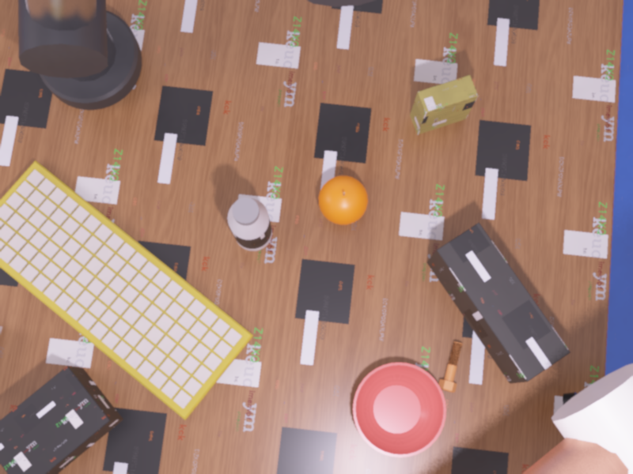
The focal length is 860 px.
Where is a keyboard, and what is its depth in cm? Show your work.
Position in the image: (115, 291)
Opposite edges: (76, 330), (143, 247)
Apparent size = sqrt((143 - 76)**2 + (330 - 247)**2) = 107 px
Actual size ~ 12.9 cm
Distance = focal length * actual size / apparent size = 860 * 12.9 / 107 = 103.7 cm
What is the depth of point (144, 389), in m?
1.06
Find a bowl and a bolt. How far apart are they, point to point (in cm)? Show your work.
Bowl: at (399, 409), depth ~ 104.9 cm
Bolt: at (451, 369), depth ~ 104.7 cm
Difference across the image ~ 7.9 cm
Depth difference = 104.9 - 104.7 = 0.2 cm
Total distance = sqrt(difference across the image**2 + depth difference**2) = sqrt(7.9**2 + 0.2**2) = 7.9 cm
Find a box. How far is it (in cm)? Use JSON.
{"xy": [443, 104], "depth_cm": 103.5}
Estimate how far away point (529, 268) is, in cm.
108.6
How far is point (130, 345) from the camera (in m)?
1.05
